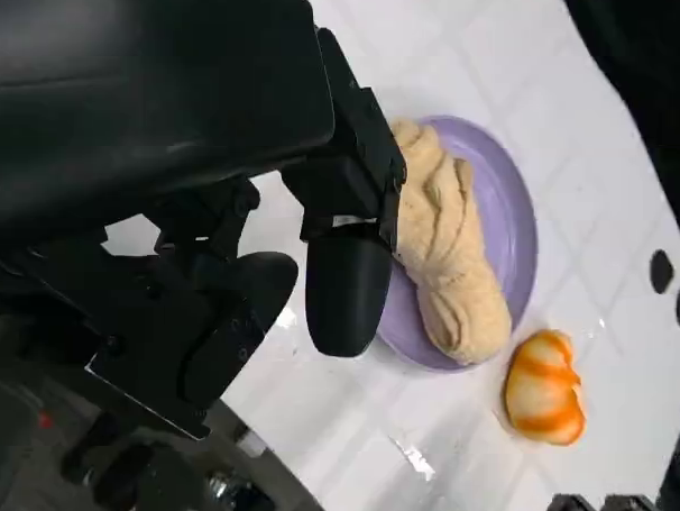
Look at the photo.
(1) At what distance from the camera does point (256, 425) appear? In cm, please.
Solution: 27.9 centimeters
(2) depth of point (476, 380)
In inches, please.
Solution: 15.0 inches
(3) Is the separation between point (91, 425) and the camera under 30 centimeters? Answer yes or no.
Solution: no
